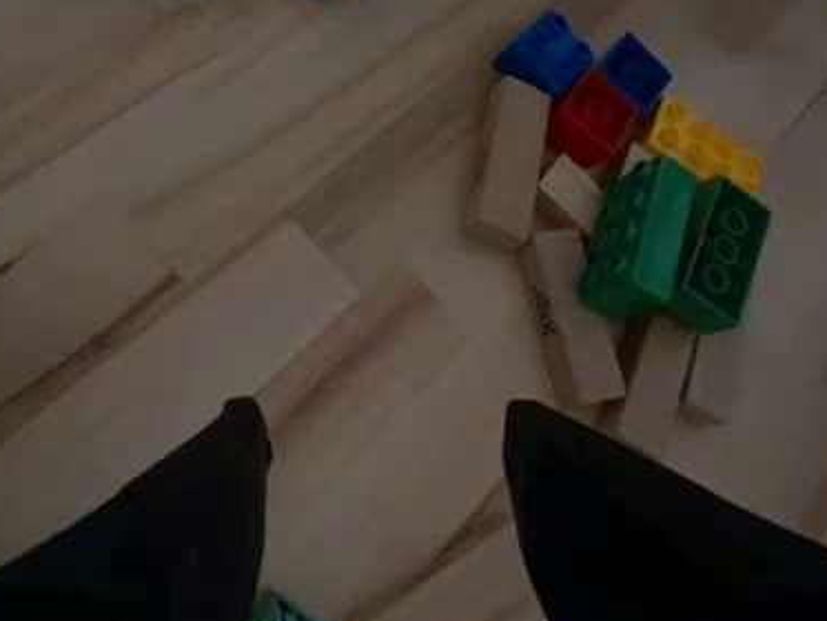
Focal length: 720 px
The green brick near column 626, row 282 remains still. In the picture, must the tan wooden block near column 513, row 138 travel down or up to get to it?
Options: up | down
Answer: down
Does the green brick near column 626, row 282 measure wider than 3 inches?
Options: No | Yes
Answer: No
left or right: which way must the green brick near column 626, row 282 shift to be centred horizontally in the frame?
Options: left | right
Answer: left
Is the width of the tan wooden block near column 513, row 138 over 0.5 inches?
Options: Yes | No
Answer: Yes
